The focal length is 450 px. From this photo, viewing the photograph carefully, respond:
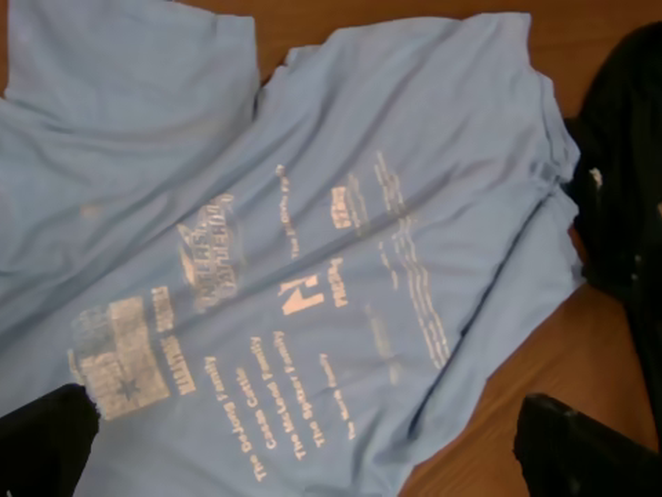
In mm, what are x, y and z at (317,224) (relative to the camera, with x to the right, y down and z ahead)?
(-13, -23, 426)

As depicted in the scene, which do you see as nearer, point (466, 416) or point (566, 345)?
point (466, 416)

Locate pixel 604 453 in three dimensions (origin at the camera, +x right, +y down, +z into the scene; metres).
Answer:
(0.042, 0.032, 0.071)

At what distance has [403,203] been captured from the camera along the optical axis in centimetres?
47.3

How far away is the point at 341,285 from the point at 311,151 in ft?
0.43

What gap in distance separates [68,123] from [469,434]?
47.7 centimetres

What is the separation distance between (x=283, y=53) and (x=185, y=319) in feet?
0.88

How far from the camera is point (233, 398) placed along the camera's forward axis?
37.2cm

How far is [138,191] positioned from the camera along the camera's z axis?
0.36 metres

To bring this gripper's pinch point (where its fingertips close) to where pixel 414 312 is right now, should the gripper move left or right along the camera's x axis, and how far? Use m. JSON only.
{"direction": "right", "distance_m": 0.091}

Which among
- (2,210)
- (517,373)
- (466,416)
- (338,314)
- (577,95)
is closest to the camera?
(2,210)

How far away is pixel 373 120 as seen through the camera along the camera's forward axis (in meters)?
0.47

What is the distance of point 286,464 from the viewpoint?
0.38 meters

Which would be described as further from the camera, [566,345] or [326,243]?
[566,345]

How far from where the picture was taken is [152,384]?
1.132 feet

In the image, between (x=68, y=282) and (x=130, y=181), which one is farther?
(x=130, y=181)

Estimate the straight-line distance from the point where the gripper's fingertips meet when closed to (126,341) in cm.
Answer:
29.2

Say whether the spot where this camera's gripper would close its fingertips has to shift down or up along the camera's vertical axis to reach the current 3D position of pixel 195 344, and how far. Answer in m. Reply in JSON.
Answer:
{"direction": "down", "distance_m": 0.045}

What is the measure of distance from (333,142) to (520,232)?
10.32 inches

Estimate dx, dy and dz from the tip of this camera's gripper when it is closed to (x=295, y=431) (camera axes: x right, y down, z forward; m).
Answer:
(-0.025, 0.127, 0.297)

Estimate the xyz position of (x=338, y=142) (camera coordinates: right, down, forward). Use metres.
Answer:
(0.007, -0.105, 0.447)

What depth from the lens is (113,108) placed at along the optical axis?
14.07 inches

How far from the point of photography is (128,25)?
37.1 cm

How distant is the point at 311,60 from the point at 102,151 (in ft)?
0.72

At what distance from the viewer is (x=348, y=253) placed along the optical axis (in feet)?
1.43

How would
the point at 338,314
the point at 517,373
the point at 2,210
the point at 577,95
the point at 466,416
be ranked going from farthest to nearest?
the point at 577,95, the point at 517,373, the point at 466,416, the point at 338,314, the point at 2,210

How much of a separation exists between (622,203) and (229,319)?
1.767 feet
